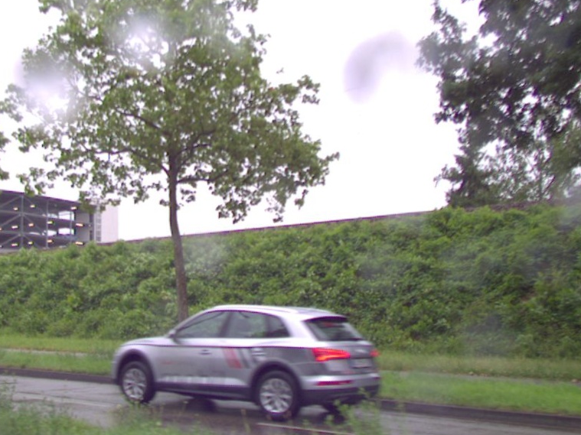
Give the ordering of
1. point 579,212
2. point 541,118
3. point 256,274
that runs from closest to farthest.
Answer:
point 541,118, point 579,212, point 256,274

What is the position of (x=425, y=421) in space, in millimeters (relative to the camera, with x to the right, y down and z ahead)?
(1967, 2923, 11424)

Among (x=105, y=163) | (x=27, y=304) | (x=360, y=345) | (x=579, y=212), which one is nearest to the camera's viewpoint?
(x=360, y=345)

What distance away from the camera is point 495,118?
2234cm

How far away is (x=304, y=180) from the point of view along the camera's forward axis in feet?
66.7

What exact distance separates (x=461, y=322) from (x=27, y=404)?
826 inches

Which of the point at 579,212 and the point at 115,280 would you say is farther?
the point at 115,280

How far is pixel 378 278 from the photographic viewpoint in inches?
1238

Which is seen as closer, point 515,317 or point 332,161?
point 332,161

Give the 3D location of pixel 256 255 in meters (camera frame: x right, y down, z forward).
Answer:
(-1.67, 1.78, 36.32)

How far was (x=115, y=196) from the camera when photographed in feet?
67.8

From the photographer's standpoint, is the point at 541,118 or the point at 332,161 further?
the point at 541,118

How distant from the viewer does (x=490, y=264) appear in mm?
28637

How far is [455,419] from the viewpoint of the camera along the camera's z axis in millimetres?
11807

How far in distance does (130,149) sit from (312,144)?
4.48 m

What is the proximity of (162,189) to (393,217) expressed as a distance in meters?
18.9

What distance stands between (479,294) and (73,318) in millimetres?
19873

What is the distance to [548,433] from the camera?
11289mm

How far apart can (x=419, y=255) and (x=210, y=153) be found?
15.7 metres

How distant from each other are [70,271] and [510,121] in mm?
29614

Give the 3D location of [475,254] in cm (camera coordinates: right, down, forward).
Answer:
(687, 141, 3019)

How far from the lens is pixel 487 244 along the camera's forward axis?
30.5 metres

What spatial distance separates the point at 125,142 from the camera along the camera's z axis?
18.5 metres
